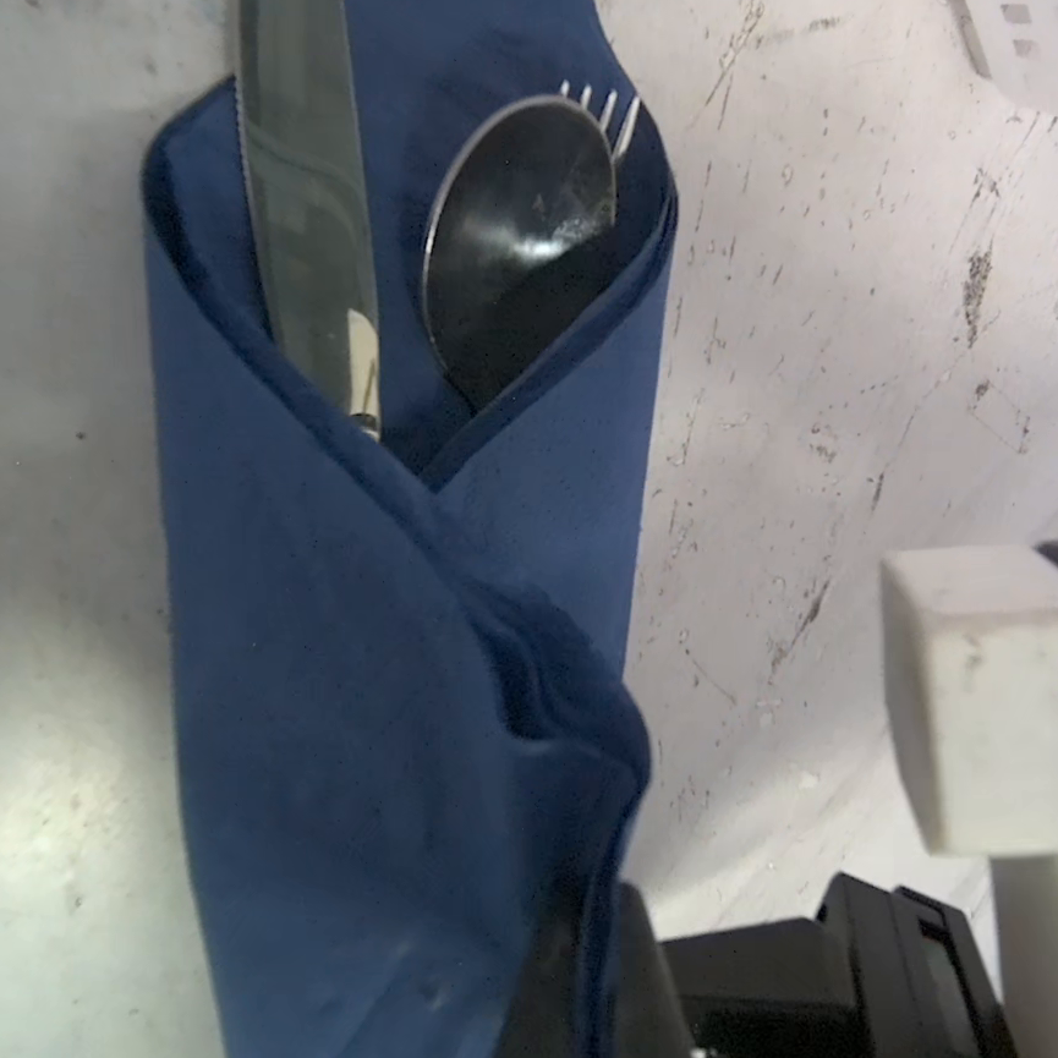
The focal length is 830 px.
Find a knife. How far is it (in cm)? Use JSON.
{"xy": [296, 100], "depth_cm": 11.3}
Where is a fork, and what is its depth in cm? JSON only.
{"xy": [623, 142], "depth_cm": 14.7}
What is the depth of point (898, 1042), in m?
0.125
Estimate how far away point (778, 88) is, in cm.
18.2
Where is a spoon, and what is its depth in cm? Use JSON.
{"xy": [525, 258], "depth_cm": 13.7}
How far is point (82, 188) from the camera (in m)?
0.103
